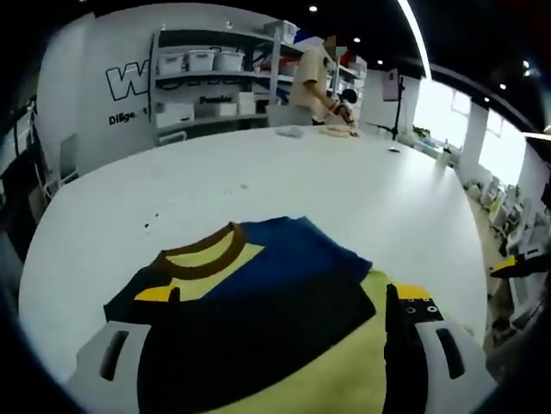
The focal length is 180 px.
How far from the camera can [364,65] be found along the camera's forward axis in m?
3.435

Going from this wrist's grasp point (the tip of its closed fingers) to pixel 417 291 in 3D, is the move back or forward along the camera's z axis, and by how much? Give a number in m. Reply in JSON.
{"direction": "back", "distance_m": 0.052}

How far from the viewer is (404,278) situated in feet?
0.698

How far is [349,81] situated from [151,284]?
15.831ft

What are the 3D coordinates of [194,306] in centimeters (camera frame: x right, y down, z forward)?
(-9.3, 10.8, 16.3)

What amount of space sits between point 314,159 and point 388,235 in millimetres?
382

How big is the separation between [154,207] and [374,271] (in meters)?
0.406

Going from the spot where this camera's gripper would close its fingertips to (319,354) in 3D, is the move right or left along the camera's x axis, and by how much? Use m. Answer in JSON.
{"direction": "right", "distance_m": 0.042}

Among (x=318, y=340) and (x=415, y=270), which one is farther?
(x=415, y=270)

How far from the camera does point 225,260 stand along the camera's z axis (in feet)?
0.736

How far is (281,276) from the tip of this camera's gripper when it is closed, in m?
0.092

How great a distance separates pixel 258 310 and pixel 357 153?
78.0cm

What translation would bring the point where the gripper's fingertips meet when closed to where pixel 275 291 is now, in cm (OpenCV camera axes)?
(-0.3, 4.5, 6.7)

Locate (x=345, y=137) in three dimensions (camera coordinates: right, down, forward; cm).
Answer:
(41.3, -43.5, 103.5)

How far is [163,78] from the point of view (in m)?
1.139

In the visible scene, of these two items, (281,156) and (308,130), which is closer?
(281,156)

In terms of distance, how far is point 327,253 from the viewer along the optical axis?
0.798ft

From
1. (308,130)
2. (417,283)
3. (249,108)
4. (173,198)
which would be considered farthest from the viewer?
(249,108)

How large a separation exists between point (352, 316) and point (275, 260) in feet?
0.394

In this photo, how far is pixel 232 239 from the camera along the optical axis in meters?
0.256

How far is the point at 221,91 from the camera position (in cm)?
216.2

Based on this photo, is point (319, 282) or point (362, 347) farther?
point (319, 282)

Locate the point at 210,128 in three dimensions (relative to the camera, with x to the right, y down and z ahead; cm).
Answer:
(-94.2, -106.3, 220.4)

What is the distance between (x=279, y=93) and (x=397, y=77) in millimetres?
2139

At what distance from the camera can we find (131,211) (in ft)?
0.948

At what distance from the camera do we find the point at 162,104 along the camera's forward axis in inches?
56.49

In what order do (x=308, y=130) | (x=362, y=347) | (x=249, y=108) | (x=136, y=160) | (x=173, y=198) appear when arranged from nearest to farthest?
(x=362, y=347), (x=173, y=198), (x=136, y=160), (x=308, y=130), (x=249, y=108)
